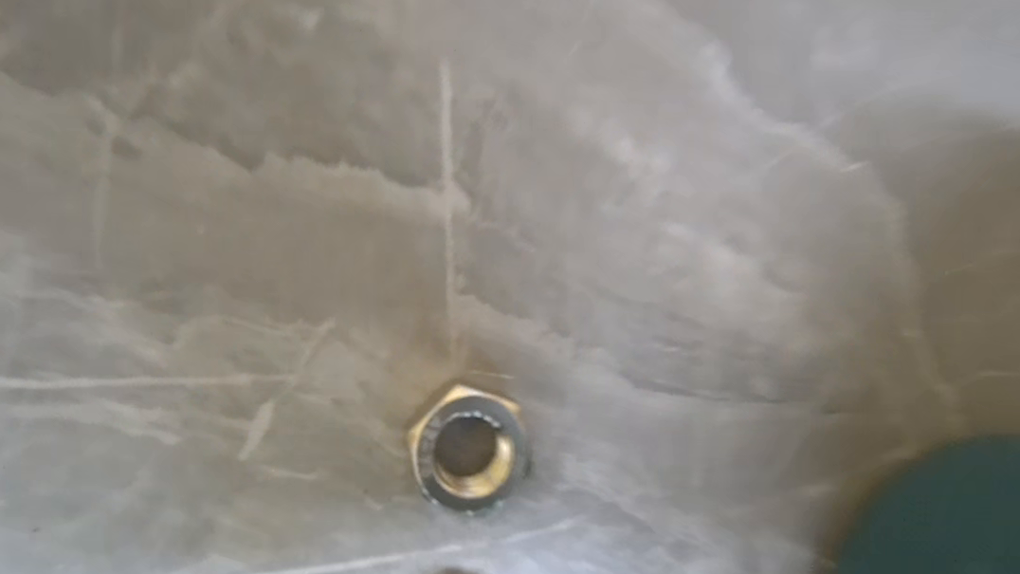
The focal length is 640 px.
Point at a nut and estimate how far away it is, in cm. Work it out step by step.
Location: (464, 441)
Opposite edges: (453, 383), (483, 510)
Apparent size = √((483 − 453)² + (510 − 383)²) = 130 px
Physical size ≈ 2.3 cm
Depth = focal length × physical size / apparent size = 640 × 2.3 / 130 = 11.3 cm
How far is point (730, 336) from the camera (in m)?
0.135
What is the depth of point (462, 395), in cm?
11.5
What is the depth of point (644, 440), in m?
0.133
